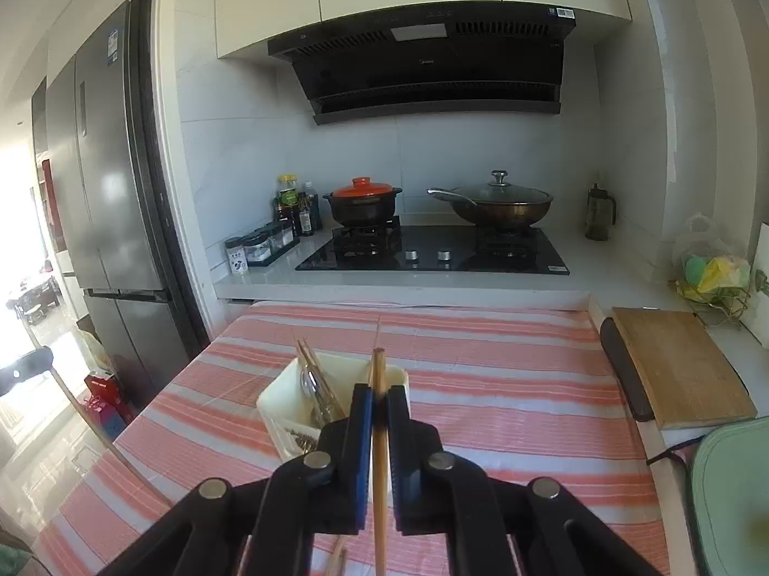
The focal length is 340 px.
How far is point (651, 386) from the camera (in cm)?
35.8
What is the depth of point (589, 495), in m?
0.31
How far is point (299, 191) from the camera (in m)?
1.25
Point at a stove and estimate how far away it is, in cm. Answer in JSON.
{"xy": [387, 247], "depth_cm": 102.0}
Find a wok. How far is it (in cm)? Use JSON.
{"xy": [503, 205], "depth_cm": 80.2}
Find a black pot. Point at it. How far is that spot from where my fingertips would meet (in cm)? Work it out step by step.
Where the fingertips would meet: at (380, 396), depth: about 12.9 cm
Black pot: at (372, 210), depth: about 99.1 cm
Ahead = object depth - fingertip depth = 99.1 - 12.9 = 86.2 cm
Right of the fingertips: about -1.7 cm
Down from the fingertips: about -31.8 cm
Straight-line distance = sqrt(ahead^2 + right^2 + down^2) = sqrt(86.2^2 + (-1.7)^2 + (-31.8)^2) = 91.9 cm
